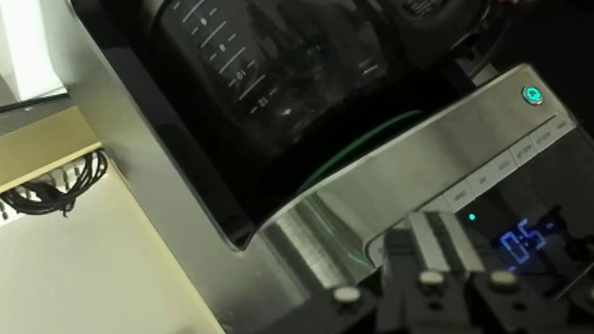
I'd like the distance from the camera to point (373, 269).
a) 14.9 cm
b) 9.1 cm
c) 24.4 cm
c
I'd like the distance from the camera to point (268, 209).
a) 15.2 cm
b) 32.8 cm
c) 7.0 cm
b
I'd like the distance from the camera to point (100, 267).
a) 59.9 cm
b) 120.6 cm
a
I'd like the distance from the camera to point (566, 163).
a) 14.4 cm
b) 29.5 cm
b
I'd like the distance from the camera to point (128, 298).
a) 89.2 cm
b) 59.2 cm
b
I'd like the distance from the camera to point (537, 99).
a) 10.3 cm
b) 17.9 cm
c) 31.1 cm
c
